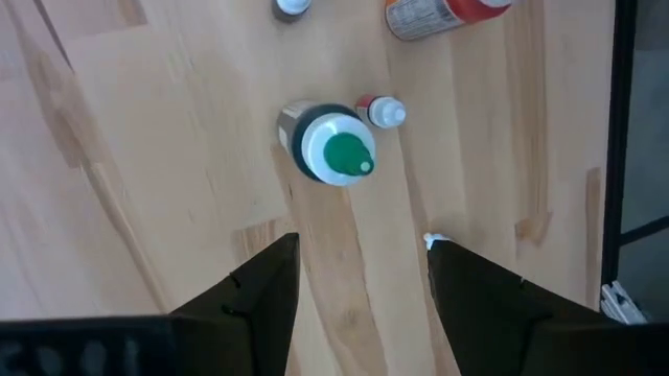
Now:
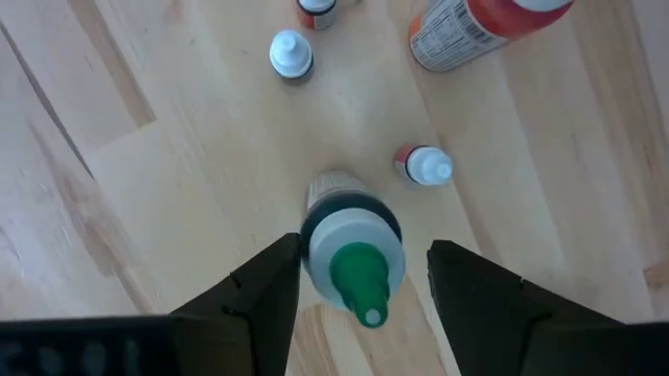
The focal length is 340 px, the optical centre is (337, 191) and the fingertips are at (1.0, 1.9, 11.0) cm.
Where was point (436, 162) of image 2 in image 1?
[394, 107]
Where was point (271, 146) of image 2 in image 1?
[255, 72]
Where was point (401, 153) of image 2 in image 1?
[365, 99]
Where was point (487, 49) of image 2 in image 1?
[447, 27]
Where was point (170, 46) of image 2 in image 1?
out of view
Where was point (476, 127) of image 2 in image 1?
[423, 91]
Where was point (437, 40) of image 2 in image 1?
[411, 11]
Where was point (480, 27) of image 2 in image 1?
[447, 7]
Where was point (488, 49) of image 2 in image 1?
[448, 27]
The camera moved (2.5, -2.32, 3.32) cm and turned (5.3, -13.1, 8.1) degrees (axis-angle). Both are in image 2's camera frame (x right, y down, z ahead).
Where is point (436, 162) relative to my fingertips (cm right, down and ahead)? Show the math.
Match in image 1: (394, 107)
Lens distortion: small
With the camera's turn undone = (394, 107) rotated by (-5.3, 13.1, -8.1) degrees = (465, 122)
Shift in y = 122 - 162 = -40 px
Pixels from centre = 122 - 191 = -69 px
Depth = (focal length * move down - pixels from centre * move ahead) / shift = (340 * (-2.32) - (-69) * 3.32) / (-40) = (-788.8 - (-229.08)) / (-40) = -559.72 / (-40) = 14.0 cm
Right of the camera = (x - centre x) * depth / focal length = (436 - 337) * 14.0 / 340 = 4.1 cm
Down from the camera = (y - centre y) * depth / focal length = (162 - 191) * 14.0 / 340 = -1.2 cm
Offset = (right, down, depth) - fingertips = (4.1, -1.2, 14.0) - (1.0, 1.9, 11.0) = (3.1, -3.1, 3.0) cm
Between the fingers? no
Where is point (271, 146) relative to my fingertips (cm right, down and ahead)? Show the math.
Match in image 1: (255, 72)
Lens distortion: small
With the camera's turn undone = (255, 72) rotated by (-5.3, 13.1, -8.1) degrees = (322, 116)
Shift in x = 322 - 271 = 51 px
Pixels from centre = 322 - 337 = -15 px
Depth = (focal length * move right - pixels from centre * move ahead) / shift = (340 * 2.5 - (-15) * 3.32) / 51 = (850 - (-49.8)) / 51 = 899.8 / 51 = 17.6 cm
Right of the camera = (x - centre x) * depth / focal length = (271 - 337) * 17.6 / 340 = -3.4 cm
Down from the camera = (y - centre y) * depth / focal length = (146 - 191) * 17.6 / 340 = -2.3 cm
Offset = (right, down, depth) - fingertips = (-3.4, -2.3, 17.6) - (1.0, 1.9, 11.0) = (-4.4, -4.2, 6.6) cm
Between the fingers? no
